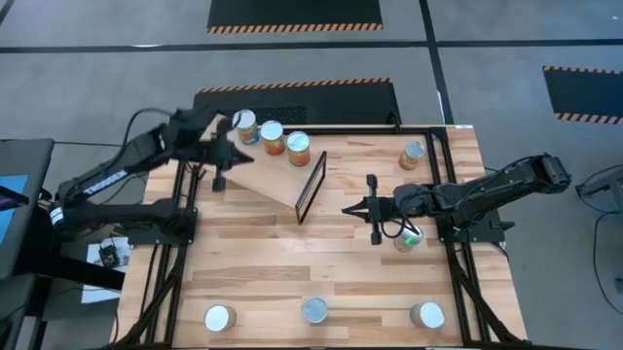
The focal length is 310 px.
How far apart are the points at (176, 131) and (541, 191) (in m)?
0.820
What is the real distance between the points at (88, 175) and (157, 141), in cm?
15.6
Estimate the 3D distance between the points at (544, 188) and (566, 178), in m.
0.052
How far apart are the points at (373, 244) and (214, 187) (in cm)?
41.3
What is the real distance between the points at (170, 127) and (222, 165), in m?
0.150
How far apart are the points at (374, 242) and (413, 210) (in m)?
0.130
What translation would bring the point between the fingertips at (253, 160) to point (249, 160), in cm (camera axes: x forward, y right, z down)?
-1.4, -0.8, 0.1
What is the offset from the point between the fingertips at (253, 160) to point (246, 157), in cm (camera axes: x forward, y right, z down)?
-1.9, -1.4, -0.7
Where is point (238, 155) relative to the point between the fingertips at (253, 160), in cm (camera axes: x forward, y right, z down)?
-3.3, -3.1, -1.3
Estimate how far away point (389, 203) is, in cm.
77.6
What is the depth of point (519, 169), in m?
0.686
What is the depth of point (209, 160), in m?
0.734
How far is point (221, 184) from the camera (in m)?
0.742
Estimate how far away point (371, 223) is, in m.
0.804
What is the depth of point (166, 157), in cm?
67.5
